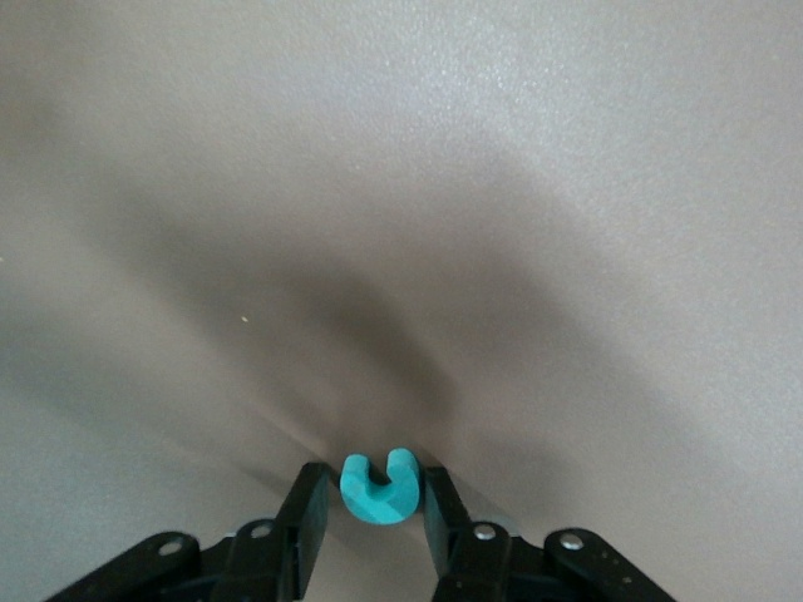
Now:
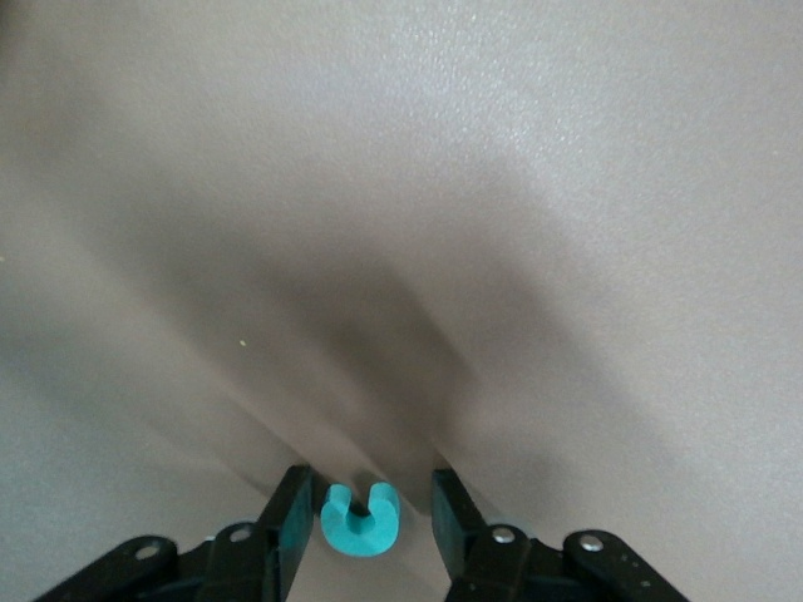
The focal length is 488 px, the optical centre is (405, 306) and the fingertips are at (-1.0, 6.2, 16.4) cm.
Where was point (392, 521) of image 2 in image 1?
[412, 485]
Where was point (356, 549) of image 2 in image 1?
[378, 517]
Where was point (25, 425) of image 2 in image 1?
[43, 424]
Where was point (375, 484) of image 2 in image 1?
[392, 451]
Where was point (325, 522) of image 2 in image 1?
[345, 491]
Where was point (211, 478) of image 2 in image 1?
[228, 472]
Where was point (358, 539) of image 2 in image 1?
[379, 507]
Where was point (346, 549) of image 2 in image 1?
[368, 518]
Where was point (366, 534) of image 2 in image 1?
[387, 501]
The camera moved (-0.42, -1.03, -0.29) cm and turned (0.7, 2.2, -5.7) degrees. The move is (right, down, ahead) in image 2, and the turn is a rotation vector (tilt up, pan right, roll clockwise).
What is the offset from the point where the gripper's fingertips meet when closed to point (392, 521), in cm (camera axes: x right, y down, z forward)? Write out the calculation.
In image 1: (412, 485)
Lens distortion: small
With the camera's turn undone = (412, 485) rotated by (-0.7, -2.2, 5.7) degrees = (375, 491)
Disparity in y = 491 − 521 = -30 px
Pixels from centre = 491 − 306 = 185 px
Depth = (focal length × move down − pixels from centre × move ahead) ÷ disparity = (488 × (-1.03) − 185 × (-0.29)) ÷ (-30) = (-502.64 − (-53.65)) ÷ (-30) = -448.99 ÷ (-30) = 15.0 cm
Right of the camera = (x − centre x) × depth ÷ focal length = (392 − 405) × 15.0 ÷ 488 = -0.4 cm
Down from the camera = (y − centre y) × depth ÷ focal length = (521 − 306) × 15.0 ÷ 488 = 6.6 cm
Offset = (right, down, depth) − fingertips = (-0.4, 6.6, 15.0) − (-1.0, 6.2, 16.4) = (0.6, 0.4, -1.4) cm
Between the fingers? yes
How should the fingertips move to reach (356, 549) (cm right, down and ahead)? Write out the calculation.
In image 1: (378, 517)
Lens distortion: small
With the camera's turn undone = (378, 517) rotated by (-0.7, -2.2, 5.7) degrees = (338, 520)
Disparity in y = 520 − 549 = -29 px
Pixels from centre = 520 − 306 = 214 px
Depth = (focal length × move down − pixels from centre × move ahead) ÷ disparity = (488 × (-1.03) − 214 × (-0.29)) ÷ (-29) = (-502.64 − (-62.06)) ÷ (-29) = -440.58 ÷ (-29) = 15.2 cm
Right of the camera = (x − centre x) × depth ÷ focal length = (356 − 405) × 15.2 ÷ 488 = -1.5 cm
Down from the camera = (y − centre y) × depth ÷ focal length = (549 − 306) × 15.2 ÷ 488 = 7.6 cm
Offset = (right, down, depth) − fingertips = (-1.5, 7.6, 15.2) − (-1.0, 6.2, 16.4) = (-0.5, 1.4, -1.2) cm
Between the fingers? maybe
